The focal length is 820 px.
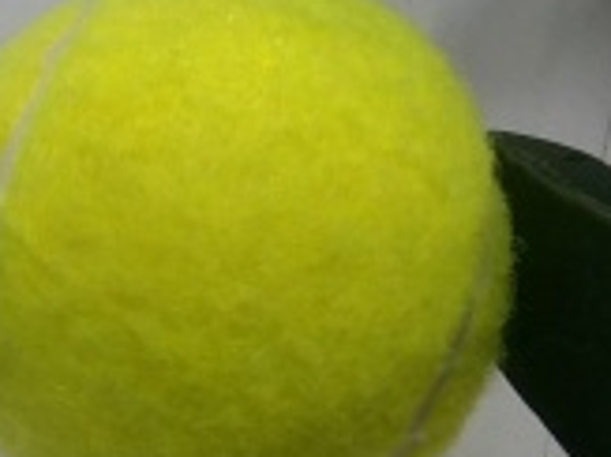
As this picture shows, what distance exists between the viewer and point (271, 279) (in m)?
0.076

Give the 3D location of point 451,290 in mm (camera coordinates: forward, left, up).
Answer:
(85, -14, -6)

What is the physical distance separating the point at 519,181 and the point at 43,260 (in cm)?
5.8

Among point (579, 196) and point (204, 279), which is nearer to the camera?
point (204, 279)

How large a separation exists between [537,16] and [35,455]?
8.31 inches

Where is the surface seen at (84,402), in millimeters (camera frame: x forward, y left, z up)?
(77, 22, -17)

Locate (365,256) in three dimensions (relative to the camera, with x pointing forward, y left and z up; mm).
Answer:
(79, -5, -3)

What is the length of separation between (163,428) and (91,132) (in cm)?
2.9

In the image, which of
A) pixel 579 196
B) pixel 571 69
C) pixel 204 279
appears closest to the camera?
pixel 204 279

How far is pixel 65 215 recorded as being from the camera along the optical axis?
75mm

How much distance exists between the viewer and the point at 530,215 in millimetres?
102

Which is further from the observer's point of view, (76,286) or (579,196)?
(579,196)

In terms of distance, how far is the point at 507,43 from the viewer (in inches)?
9.49

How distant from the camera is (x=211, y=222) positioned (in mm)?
74

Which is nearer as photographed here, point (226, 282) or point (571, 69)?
point (226, 282)

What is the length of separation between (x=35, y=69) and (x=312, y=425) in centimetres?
4.5

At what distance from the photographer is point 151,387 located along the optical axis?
0.247ft

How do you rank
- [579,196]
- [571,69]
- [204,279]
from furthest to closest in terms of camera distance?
[571,69], [579,196], [204,279]

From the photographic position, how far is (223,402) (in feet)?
0.249

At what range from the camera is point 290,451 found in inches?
3.10

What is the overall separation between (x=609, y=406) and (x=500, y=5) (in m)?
0.180

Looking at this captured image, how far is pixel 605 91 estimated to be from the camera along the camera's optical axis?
0.794 feet

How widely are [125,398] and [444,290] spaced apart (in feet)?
0.109
